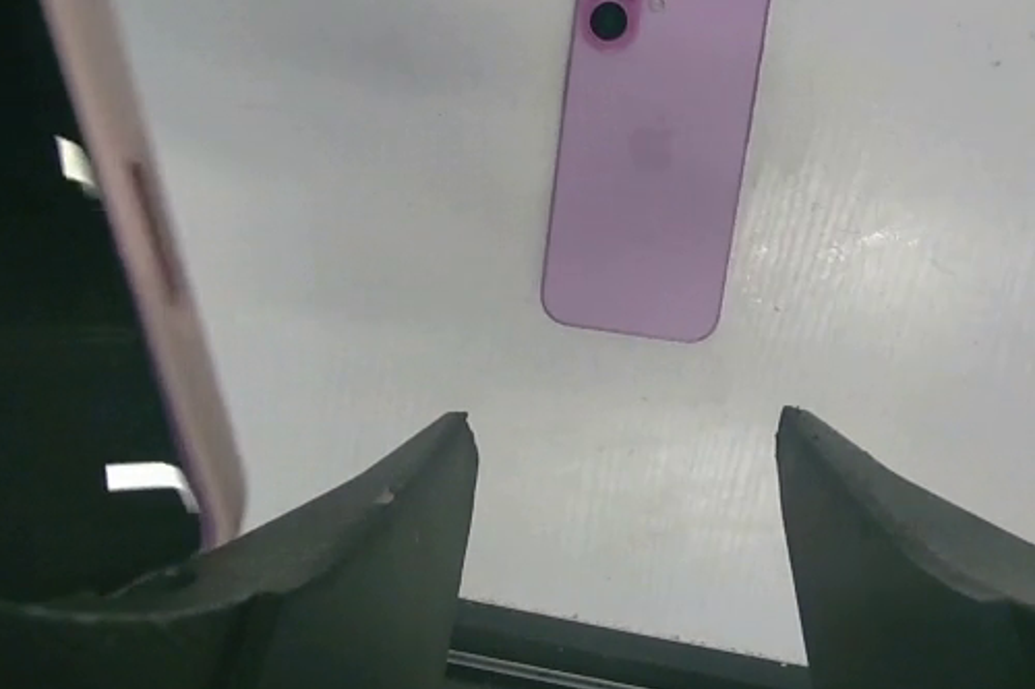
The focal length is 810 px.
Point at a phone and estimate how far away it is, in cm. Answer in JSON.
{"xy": [667, 13], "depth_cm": 29.8}
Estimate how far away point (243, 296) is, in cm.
32.8
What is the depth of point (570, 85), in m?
0.305
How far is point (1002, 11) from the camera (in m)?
0.299
